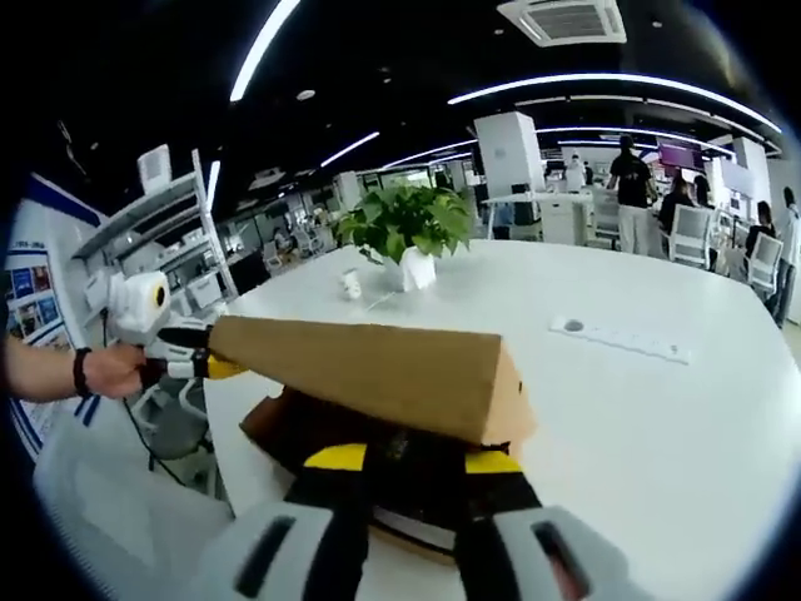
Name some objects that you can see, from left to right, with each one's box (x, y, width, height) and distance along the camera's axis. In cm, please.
1. ceiling air conditioner: [248, 167, 37, 23]; 459.9 cm
2. white office chair: [263, 240, 20, 32]; 462.9 cm
3. white office chair: [294, 229, 28, 26]; 483.9 cm
4. green potted plant: [337, 187, 135, 105]; 62.1 cm
5. white cup: [340, 268, 22, 32]; 77.6 cm
6. white cabinet: [539, 200, 47, 45]; 252.5 cm
7. white office chair: [593, 198, 27, 51]; 211.2 cm

